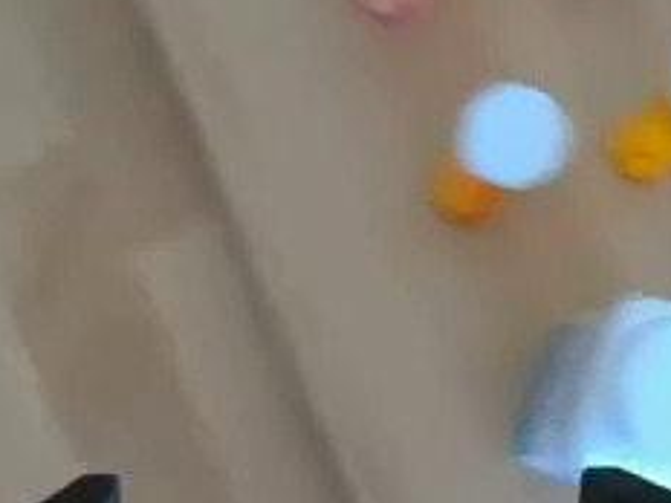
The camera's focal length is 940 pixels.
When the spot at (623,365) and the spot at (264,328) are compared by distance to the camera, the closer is the spot at (623,365).
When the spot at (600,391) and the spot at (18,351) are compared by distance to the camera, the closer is the spot at (600,391).
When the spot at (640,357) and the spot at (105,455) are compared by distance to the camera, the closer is the spot at (640,357).
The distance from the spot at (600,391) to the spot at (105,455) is 0.18m.
